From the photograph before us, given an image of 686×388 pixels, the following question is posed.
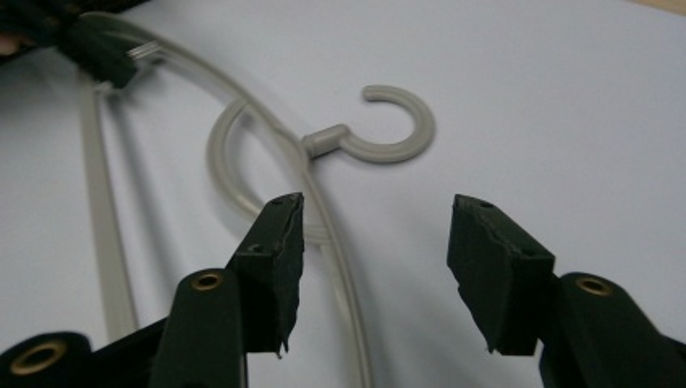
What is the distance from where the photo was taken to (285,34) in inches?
10.98

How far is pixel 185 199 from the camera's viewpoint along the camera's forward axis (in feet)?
0.649

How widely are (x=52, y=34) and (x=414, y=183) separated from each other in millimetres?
232

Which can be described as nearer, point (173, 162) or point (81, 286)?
point (81, 286)

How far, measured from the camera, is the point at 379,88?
0.230 m

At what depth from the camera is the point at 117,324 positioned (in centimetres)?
15.8

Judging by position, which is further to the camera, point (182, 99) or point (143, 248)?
point (182, 99)

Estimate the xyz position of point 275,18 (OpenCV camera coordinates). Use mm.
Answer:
(-55, -148, 294)

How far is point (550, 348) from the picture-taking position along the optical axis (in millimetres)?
65

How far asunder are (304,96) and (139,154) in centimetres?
11.2

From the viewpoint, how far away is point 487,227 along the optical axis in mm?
81

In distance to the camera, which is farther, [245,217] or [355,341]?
[245,217]

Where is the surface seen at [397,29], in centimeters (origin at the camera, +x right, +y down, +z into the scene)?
(4.3, -12.8, 27.1)

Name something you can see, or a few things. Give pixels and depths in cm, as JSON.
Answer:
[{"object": "hook", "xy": [424, 128], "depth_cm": 21.0}]

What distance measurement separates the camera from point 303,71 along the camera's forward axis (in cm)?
25.1

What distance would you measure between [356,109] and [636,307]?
18.6cm

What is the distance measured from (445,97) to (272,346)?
0.196 metres

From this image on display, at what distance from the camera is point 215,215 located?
0.624 ft
